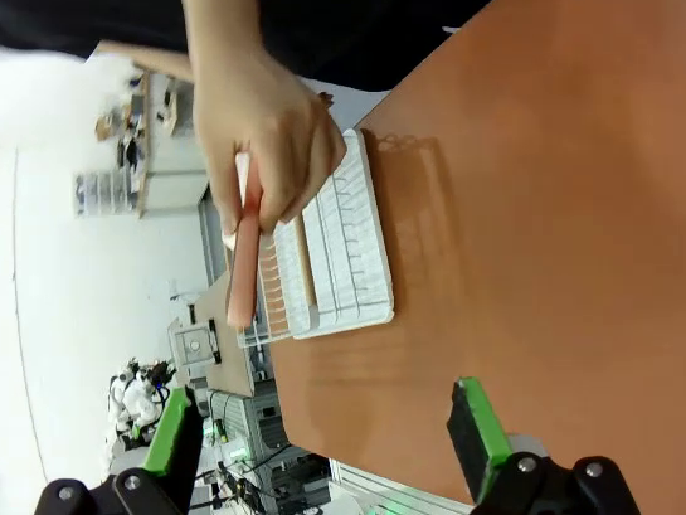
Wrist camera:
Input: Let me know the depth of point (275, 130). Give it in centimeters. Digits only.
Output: 31
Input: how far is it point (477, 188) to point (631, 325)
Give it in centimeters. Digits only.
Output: 24
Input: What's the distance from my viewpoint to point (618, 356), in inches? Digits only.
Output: 14
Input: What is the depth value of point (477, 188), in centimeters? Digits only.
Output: 51
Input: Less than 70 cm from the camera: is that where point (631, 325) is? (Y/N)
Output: Y
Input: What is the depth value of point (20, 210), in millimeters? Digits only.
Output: 5026
